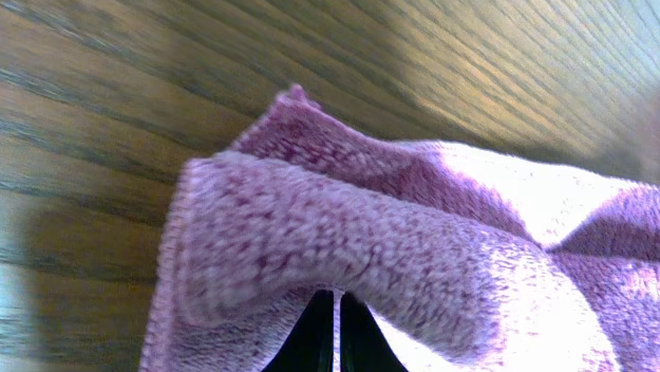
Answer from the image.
Input: Where along the depth axis is point <560, 188>, counting from the camera?
Output: approx. 15.5cm
Input: What's the distance from my viewpoint to point <361, 242>?
Output: approx. 9.1cm
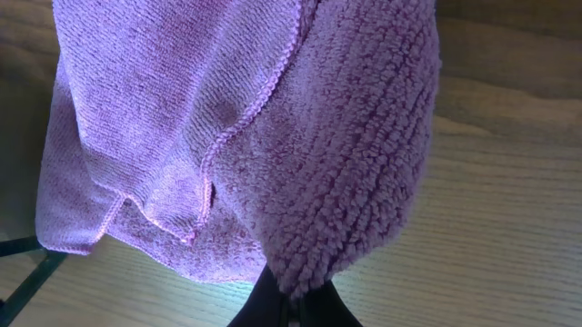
Input: Where along the depth axis is point <178, 283>, counting from the camera?
Output: approx. 21.1cm
Input: What's the distance from my viewpoint to point <306, 38>?
Output: approx. 11.5cm
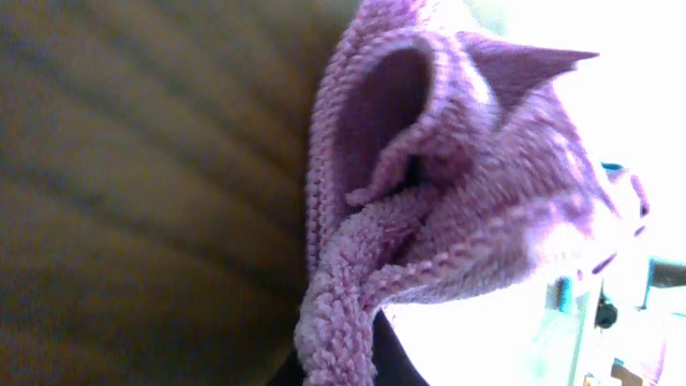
Input: Where along the depth axis is point <157, 272>, counting from the camera?
Output: approx. 6.5cm
Input: What's the distance from my viewpoint to point <273, 220>?
Output: approx. 8.4cm
